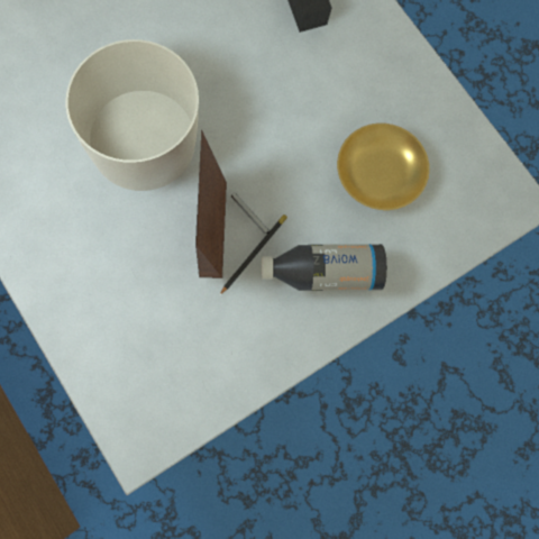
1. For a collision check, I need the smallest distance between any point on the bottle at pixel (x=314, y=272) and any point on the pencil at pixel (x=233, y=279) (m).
0.020 m
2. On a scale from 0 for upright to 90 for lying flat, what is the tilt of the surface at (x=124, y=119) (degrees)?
90°
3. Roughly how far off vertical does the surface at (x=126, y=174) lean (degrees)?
3°
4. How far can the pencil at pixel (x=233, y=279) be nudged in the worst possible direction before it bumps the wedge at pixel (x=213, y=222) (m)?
0.008 m
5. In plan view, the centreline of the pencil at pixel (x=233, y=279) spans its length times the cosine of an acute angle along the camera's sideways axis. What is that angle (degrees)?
52°
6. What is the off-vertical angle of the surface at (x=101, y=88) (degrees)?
4°
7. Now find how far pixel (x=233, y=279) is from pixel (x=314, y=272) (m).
0.117 m
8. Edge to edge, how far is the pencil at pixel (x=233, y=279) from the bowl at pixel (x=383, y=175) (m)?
0.087 m
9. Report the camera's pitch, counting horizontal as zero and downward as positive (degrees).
77°
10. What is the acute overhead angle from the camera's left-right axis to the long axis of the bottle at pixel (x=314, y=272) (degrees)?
1°
